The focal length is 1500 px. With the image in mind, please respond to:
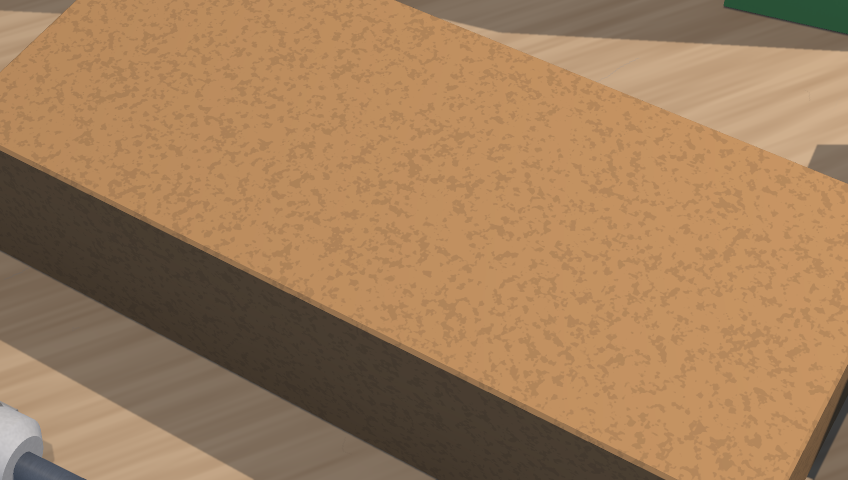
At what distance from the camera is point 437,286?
0.32 metres

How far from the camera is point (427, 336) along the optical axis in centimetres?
31.1

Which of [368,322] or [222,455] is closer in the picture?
[368,322]

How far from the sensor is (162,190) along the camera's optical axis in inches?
13.26

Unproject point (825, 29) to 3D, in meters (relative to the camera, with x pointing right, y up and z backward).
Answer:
(0.116, 0.061, -0.433)

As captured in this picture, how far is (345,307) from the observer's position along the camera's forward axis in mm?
316

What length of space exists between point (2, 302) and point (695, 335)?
17.7 cm

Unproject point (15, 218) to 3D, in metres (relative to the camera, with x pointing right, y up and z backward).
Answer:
(-0.100, 0.005, -0.369)

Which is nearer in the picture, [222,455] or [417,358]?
[417,358]

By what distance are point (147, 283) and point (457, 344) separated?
8.6cm

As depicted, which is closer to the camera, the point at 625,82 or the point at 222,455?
the point at 222,455

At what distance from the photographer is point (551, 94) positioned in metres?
0.35

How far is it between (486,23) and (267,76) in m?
0.10

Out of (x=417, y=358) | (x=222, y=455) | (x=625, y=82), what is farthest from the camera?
(x=625, y=82)

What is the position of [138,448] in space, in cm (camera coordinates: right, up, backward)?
(-6.7, -4.9, -35.3)

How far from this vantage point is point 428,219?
33.0 cm

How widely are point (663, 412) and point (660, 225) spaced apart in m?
0.05

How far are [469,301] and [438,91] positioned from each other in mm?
61

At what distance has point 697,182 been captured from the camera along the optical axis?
1.099ft

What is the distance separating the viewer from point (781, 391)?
301 mm

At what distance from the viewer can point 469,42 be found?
36.3 cm

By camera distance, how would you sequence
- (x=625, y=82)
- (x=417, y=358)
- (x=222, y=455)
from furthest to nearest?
(x=625, y=82) → (x=222, y=455) → (x=417, y=358)

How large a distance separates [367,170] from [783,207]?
0.09 metres
